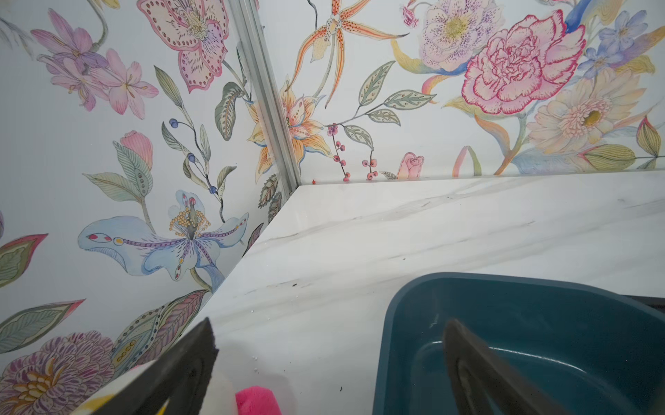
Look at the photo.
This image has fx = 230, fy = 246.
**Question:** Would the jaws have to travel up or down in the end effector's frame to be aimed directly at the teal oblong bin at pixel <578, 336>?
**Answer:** Down

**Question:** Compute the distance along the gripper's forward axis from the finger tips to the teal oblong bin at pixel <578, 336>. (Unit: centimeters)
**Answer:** 4.3 cm

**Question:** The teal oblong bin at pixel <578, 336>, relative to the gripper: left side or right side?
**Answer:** Right

